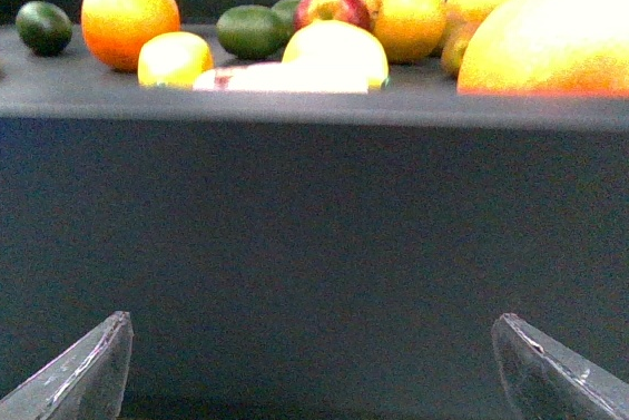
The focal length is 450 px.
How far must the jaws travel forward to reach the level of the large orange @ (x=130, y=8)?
Approx. 41.3 cm.

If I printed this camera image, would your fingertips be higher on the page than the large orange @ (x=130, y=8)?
No.

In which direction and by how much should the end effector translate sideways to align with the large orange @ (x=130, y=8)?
15.1 cm to the left.

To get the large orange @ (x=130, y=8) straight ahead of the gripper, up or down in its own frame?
Up.

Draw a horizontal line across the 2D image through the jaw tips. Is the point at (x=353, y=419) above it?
No.

